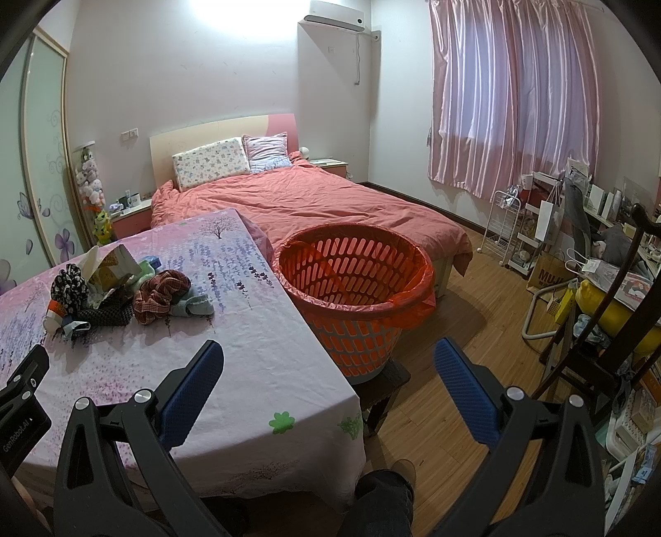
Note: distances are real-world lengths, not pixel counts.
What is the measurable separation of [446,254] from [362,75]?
2708mm

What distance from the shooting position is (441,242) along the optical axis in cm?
108.5

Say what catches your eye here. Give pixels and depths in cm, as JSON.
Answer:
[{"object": "orange basket", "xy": [355, 285], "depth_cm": 59.9}]

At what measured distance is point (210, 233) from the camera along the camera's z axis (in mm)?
491

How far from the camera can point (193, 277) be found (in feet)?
1.17

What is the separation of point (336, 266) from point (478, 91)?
2326mm

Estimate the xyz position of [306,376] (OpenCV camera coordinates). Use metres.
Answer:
(-0.024, 0.104, 0.228)

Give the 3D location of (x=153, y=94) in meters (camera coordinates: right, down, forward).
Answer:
(-1.580, -1.540, 1.436)

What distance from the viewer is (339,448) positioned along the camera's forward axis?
21.6 cm

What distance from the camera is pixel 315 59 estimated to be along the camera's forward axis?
6.912 ft

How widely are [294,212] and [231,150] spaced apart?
4.019 ft

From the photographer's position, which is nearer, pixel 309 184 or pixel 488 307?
pixel 488 307

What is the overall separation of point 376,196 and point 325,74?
6.322 ft

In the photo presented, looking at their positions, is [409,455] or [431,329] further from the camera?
[431,329]

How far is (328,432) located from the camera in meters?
0.20

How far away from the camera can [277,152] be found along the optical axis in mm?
2230

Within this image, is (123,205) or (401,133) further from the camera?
(401,133)

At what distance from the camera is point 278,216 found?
4.133 ft
